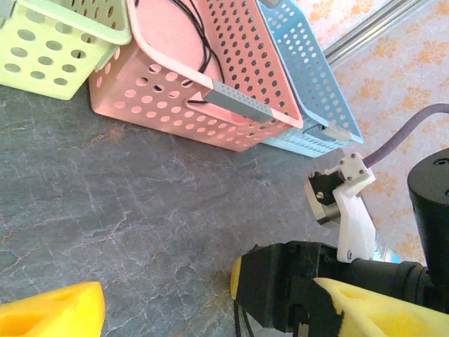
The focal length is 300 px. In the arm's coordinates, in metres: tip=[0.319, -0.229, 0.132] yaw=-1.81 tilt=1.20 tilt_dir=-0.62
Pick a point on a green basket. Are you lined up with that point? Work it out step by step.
Green basket: at (44, 50)
Spot straight below the gripper: (60, 335)
Gap right in the picture ≈ -0.067 m
Gap up in the picture ≈ 0.143 m
Picture right, in the arm's axes = (cos(yaw), sin(yaw)) = (cos(-1.81), sin(-1.81)) = (-0.237, -0.972)
Picture up, in the arm's axes = (-sin(yaw), cos(yaw)) = (0.972, -0.237)
Move = gap right · picture right + gap up · picture up = -0.067 · (-0.237, -0.972) + 0.143 · (0.972, -0.237) = (0.155, 0.031) m
New position = tip + move = (0.319, -0.229) + (0.155, 0.031) = (0.474, -0.198) m
Length of the move = √(0.155² + 0.031²) = 0.158 m
Lined up (within 0.02 m)? 0.158 ≥ 0.02, so no
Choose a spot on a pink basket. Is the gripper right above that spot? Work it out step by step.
Pink basket: at (146, 85)
Spot straight below the gripper: (60, 335)
Gap right in the picture ≈ -0.002 m
Gap up in the picture ≈ 0.158 m
Picture right, in the arm's axes = (cos(yaw), sin(yaw)) = (cos(-1.81), sin(-1.81)) = (-0.237, -0.972)
Picture up, in the arm's axes = (-sin(yaw), cos(yaw)) = (0.972, -0.237)
Move = gap right · picture right + gap up · picture up = -0.002 · (-0.237, -0.972) + 0.158 · (0.972, -0.237) = (0.154, -0.036) m
New position = tip + move = (0.319, -0.229) + (0.154, -0.036) = (0.473, -0.265) m
Length of the move = √(0.154² + (-0.036)²) = 0.158 m
Lined up (within 0.02 m)? 0.158 ≥ 0.02, so no
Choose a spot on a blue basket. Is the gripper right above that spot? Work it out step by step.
Blue basket: at (331, 129)
Spot straight below the gripper: (60, 335)
Gap right in the picture ≈ 0.241 m
Gap up in the picture ≈ 0.247 m
Picture right, in the arm's axes = (cos(yaw), sin(yaw)) = (cos(-1.81), sin(-1.81)) = (-0.237, -0.972)
Picture up, in the arm's axes = (-sin(yaw), cos(yaw)) = (0.972, -0.237)
Move = gap right · picture right + gap up · picture up = 0.241 · (-0.237, -0.972) + 0.247 · (0.972, -0.237) = (0.183, -0.293) m
New position = tip + move = (0.319, -0.229) + (0.183, -0.293) = (0.502, -0.522) m
Length of the move = √(0.183² + (-0.293)²) = 0.345 m
Lined up (within 0.02 m)? 0.345 ≥ 0.02, so no
